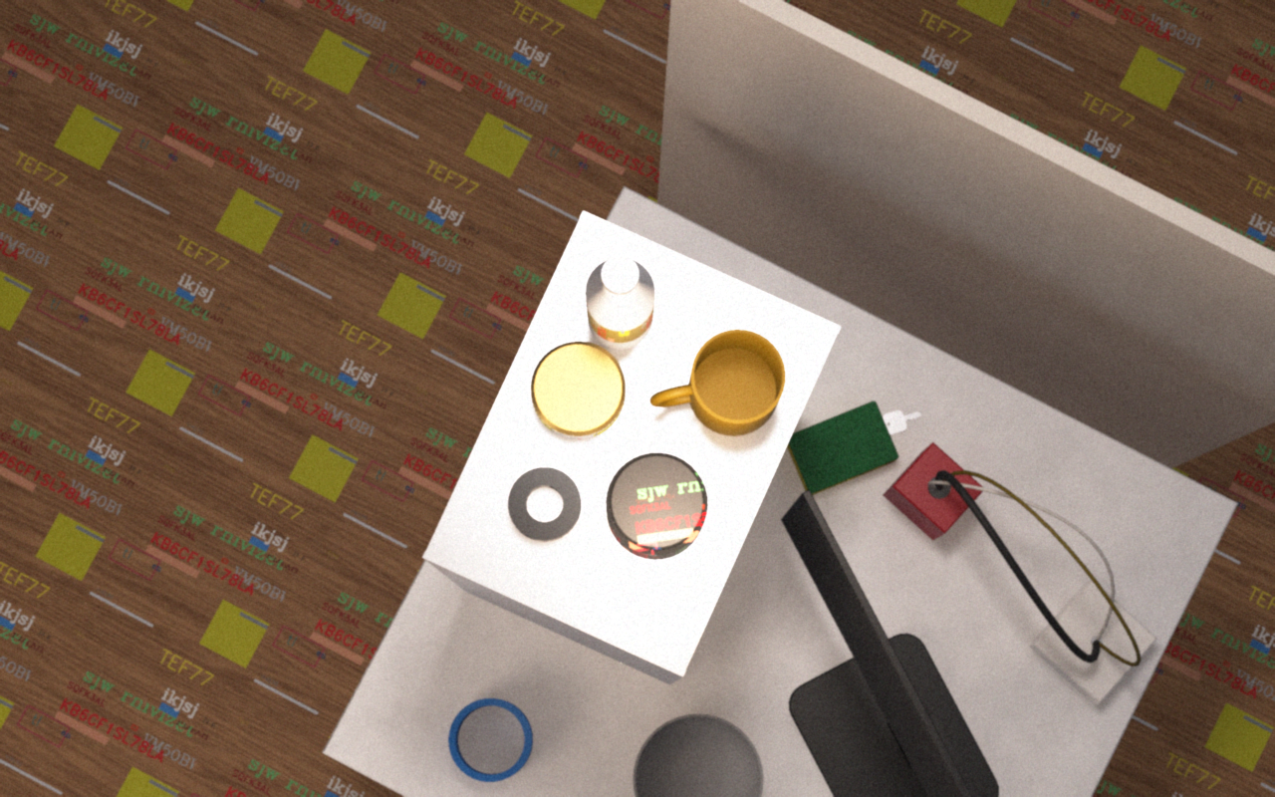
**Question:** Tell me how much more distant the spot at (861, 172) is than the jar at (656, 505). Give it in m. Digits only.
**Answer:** 0.71

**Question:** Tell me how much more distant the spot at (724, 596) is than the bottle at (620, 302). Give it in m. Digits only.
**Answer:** 0.80

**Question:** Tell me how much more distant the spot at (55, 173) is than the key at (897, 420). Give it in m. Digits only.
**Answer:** 0.88

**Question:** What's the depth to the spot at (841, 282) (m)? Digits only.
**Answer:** 3.67

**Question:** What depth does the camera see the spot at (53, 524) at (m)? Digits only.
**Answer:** 3.88

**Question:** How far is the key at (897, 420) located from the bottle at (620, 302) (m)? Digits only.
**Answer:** 0.89

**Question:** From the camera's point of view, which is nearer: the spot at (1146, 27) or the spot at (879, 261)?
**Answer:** spot at (879, 261)

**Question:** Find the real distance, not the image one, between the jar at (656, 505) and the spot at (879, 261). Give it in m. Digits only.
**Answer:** 1.18

